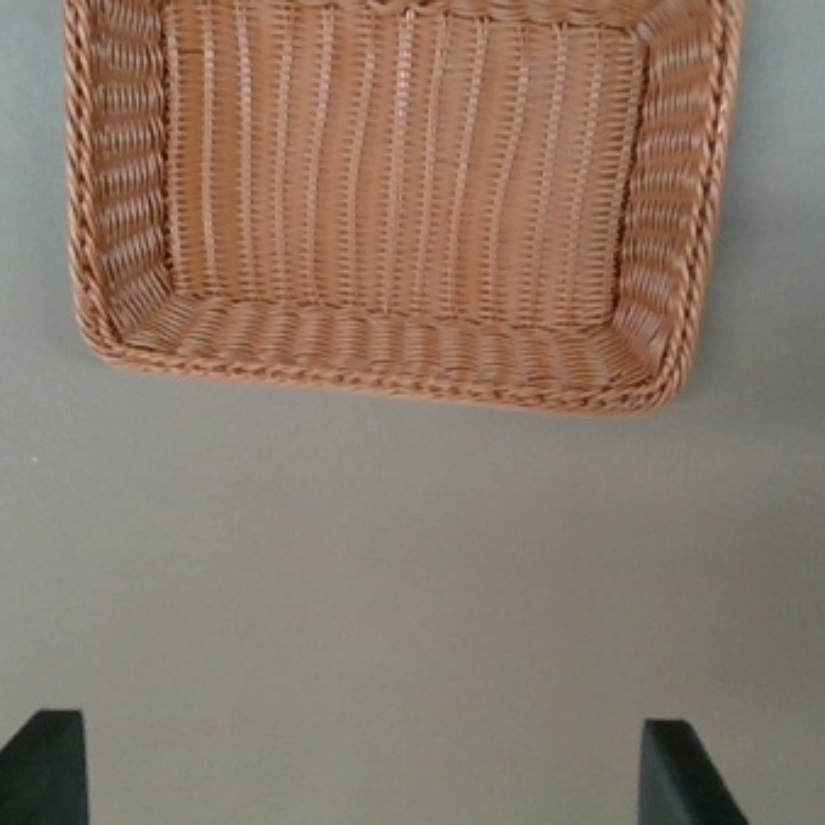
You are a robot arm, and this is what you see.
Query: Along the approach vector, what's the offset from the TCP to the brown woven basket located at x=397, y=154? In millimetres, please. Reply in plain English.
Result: 406 mm along the approach axis.
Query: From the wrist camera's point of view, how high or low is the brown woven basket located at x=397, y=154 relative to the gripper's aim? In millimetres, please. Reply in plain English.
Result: Looks like 180 mm up.
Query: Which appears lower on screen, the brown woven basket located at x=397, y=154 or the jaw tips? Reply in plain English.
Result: The jaw tips are lower in the photo.
